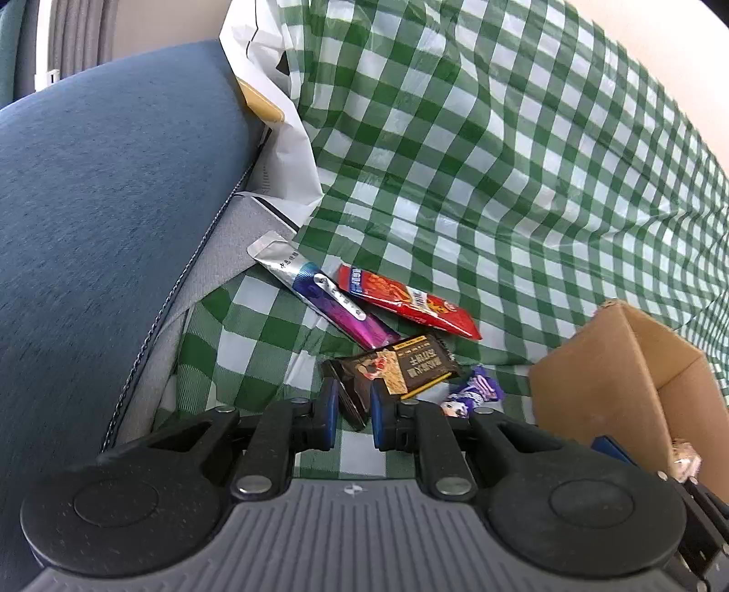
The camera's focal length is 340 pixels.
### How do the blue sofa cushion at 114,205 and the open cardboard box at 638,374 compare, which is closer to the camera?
The blue sofa cushion

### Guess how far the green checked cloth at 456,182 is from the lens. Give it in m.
About 0.427 m

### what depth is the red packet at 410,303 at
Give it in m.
About 0.301 m

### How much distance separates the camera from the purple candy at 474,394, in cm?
About 25.8 cm

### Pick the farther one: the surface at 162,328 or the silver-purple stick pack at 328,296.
The silver-purple stick pack at 328,296

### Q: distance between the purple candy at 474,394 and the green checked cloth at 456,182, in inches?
About 11.6 in

